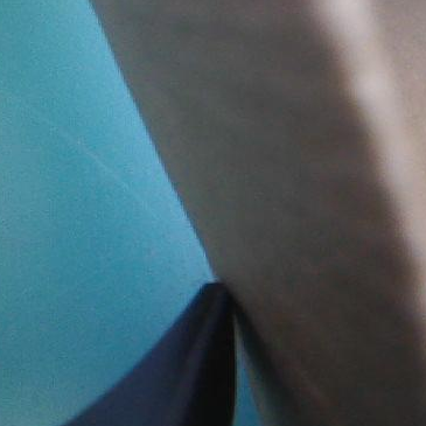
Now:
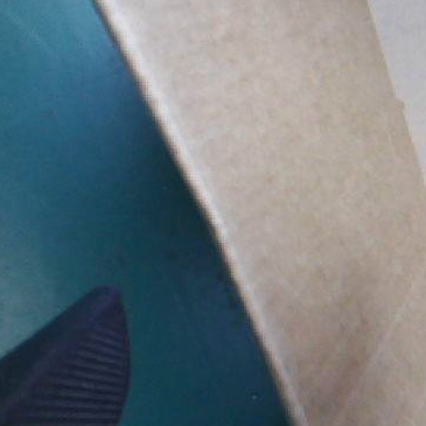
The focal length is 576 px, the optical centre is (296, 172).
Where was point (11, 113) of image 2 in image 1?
[109, 247]
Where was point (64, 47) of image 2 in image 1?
[144, 208]
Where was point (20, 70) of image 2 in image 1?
[118, 222]
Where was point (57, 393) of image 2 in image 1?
on the gripper
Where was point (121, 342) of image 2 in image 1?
on the gripper
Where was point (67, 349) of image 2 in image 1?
on the gripper
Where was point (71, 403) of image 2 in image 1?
on the gripper
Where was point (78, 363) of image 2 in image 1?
on the gripper
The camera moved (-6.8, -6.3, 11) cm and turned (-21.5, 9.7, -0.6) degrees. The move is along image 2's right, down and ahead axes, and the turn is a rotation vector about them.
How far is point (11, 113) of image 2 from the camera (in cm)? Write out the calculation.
Same point in image 1: (109, 247)
Lens distortion: small
Without the rotation = (109, 247) rotated by (21.5, -9.7, 0.6) degrees = (-13, 22)
Shift in y = 22 - 113 = -91 px
Pixels from centre = 22 - 172 = -150 px
Depth = (focal length * move down - pixels from centre * move ahead) / shift = (576 * (-6.3) - (-150) * 11) / (-91) = (-3628.8 - (-1650)) / (-91) = -1978.8 / (-91) = 21.7 cm
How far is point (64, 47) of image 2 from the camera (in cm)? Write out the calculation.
Same point in image 1: (144, 208)
Lens distortion: small
Without the rotation = (144, 208) rotated by (21.5, -9.7, 0.6) degrees = (22, -22)
Shift in y = -22 - 47 = -69 px
Pixels from centre = -22 - 172 = -194 px
Depth = (focal length * move down - pixels from centre * move ahead) / shift = (576 * (-6.3) - (-194) * 11) / (-69) = (-3628.8 - (-2134)) / (-69) = -1494.8 / (-69) = 21.7 cm
